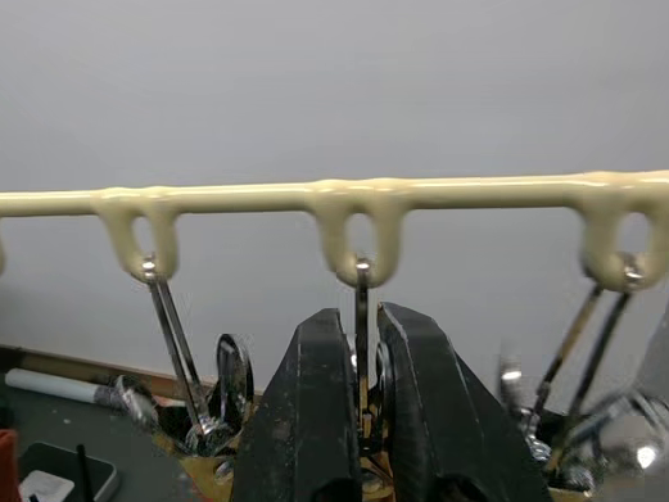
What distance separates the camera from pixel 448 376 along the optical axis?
0.073 metres

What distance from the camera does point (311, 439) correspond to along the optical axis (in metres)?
0.062

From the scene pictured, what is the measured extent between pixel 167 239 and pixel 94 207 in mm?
20

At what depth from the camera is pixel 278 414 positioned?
2.68 inches

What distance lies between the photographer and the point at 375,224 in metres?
0.102

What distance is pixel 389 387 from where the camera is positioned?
0.081 metres

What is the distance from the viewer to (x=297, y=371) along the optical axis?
74mm

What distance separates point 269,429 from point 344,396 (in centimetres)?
1.1

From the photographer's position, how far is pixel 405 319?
0.294ft

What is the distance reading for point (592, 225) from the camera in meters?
0.100

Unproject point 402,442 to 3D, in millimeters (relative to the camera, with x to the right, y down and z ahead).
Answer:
(10, 28, 72)

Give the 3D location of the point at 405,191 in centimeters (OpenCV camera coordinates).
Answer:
(1.4, -1.1, 9.9)

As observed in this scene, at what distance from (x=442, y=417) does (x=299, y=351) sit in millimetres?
25

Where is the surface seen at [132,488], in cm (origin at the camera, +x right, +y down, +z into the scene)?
(-37.5, 44.2, 89.7)

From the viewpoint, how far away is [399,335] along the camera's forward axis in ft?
0.273
